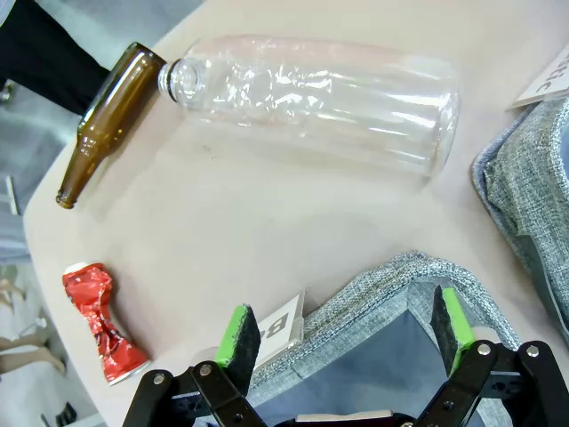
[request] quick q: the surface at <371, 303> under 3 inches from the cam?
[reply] No.
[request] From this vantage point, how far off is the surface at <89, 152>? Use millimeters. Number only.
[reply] 286
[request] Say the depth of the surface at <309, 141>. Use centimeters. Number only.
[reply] 25.3
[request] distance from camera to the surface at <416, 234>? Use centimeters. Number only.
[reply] 22.5
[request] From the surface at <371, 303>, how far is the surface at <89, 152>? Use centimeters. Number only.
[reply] 29.8
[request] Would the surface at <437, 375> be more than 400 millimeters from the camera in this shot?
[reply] No.
